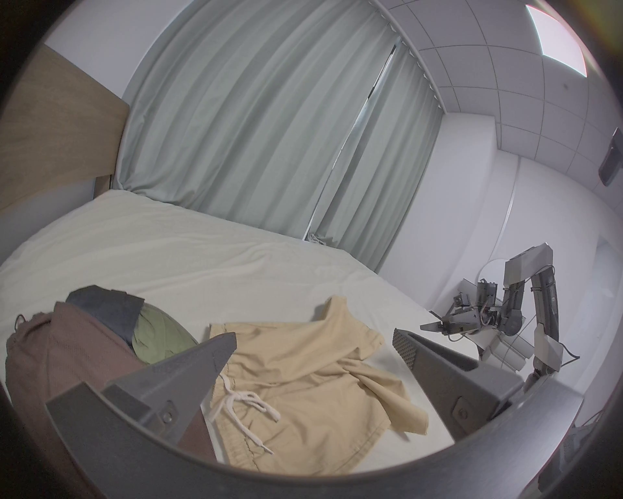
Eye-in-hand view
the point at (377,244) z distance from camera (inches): 77.9
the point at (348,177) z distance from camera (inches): 54.6
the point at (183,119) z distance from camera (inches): 25.5
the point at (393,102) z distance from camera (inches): 47.5
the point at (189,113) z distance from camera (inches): 25.5
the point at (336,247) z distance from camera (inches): 68.3
